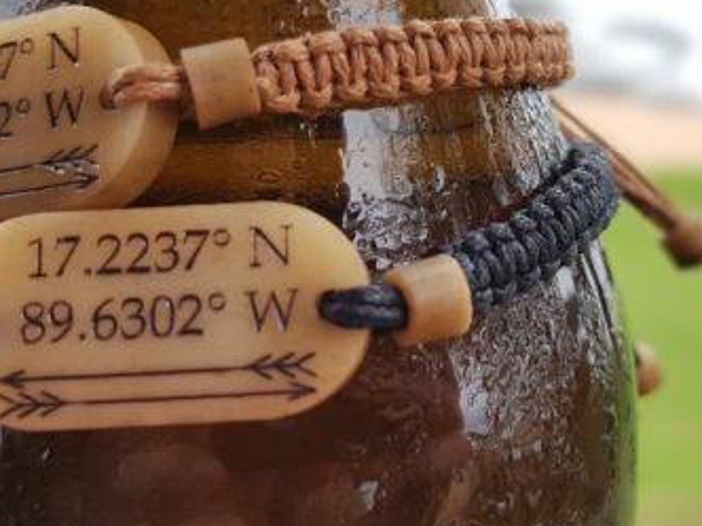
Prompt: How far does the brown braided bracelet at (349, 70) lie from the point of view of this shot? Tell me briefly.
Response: Somewhere near 16.7 centimeters.

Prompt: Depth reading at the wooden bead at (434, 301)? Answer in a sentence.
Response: That's 16.3 centimeters.

